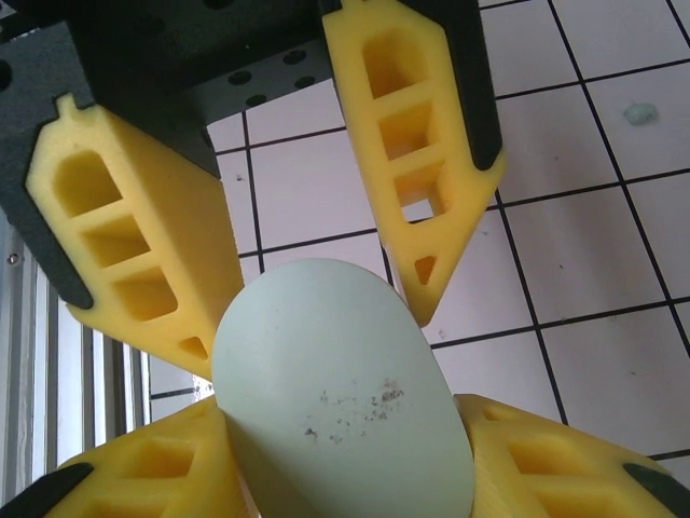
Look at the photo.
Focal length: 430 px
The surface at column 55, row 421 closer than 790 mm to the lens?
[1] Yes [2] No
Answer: [1] Yes
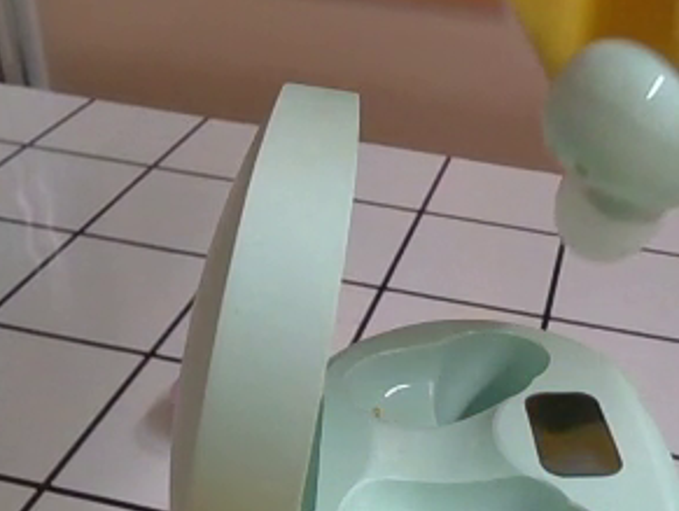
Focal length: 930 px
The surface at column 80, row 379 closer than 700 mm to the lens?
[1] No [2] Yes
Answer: [2] Yes
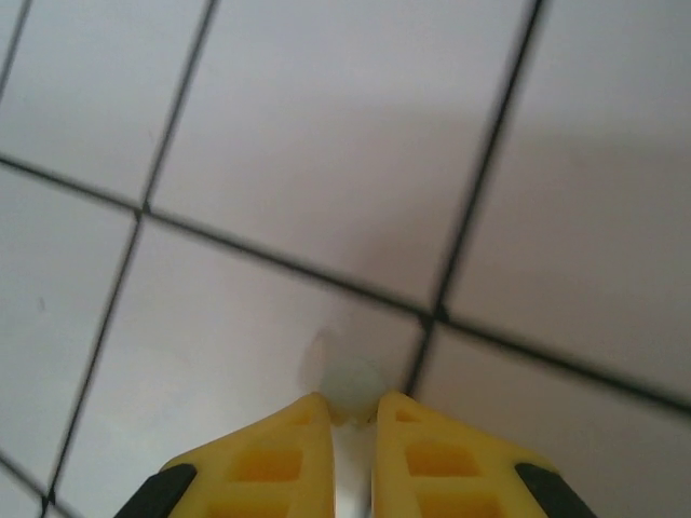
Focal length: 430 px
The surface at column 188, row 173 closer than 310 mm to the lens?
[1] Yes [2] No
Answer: [1] Yes
